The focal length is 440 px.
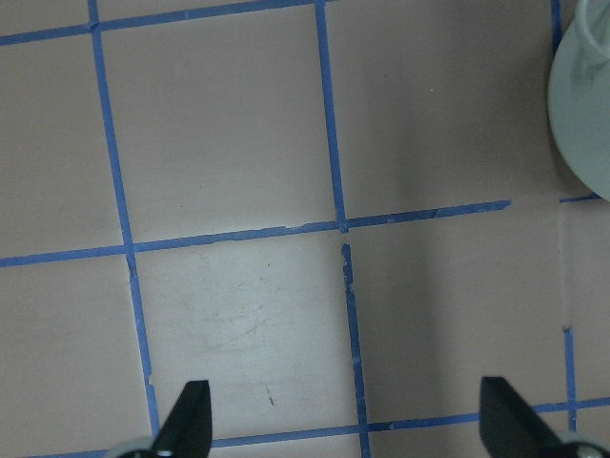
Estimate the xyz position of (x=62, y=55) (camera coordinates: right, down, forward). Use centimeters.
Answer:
(-26.3, -18.7, 47.2)

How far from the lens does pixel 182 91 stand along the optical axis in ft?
1.557

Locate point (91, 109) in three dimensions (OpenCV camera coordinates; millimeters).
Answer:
(-233, -131, 478)

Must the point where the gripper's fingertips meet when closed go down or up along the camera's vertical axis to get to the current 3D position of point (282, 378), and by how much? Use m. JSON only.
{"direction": "down", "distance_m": 0.112}

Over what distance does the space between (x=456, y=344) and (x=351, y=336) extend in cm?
11.9

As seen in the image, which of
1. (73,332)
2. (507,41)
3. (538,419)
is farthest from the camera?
(73,332)

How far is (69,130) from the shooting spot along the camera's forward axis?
18.93 inches

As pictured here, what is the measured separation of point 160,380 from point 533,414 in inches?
18.52

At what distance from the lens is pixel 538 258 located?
0.489 meters

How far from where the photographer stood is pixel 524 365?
0.502m

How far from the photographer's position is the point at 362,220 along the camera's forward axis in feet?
1.599

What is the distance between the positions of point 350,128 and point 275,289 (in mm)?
196

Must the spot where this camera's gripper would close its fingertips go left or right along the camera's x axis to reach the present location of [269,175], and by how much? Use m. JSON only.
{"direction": "left", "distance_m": 0.054}

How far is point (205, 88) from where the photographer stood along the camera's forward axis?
474 millimetres

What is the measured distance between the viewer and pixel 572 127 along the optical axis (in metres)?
0.447

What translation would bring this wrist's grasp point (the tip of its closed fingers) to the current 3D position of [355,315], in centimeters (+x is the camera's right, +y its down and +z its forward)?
(4.2, 3.8, 33.9)

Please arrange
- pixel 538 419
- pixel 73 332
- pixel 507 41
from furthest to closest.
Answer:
pixel 73 332, pixel 507 41, pixel 538 419

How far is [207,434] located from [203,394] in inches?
0.58

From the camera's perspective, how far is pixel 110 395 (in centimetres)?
51.4

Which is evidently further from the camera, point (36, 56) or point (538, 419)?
point (36, 56)

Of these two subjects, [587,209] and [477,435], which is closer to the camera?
[587,209]

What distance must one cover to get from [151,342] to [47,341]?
12.1cm

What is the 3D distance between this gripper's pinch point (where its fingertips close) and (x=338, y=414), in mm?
385

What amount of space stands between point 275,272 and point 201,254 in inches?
3.36

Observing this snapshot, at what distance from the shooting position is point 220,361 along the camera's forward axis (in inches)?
19.97

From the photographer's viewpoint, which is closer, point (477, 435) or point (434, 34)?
point (434, 34)

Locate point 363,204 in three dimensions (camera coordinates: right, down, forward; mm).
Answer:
(62, -29, 485)
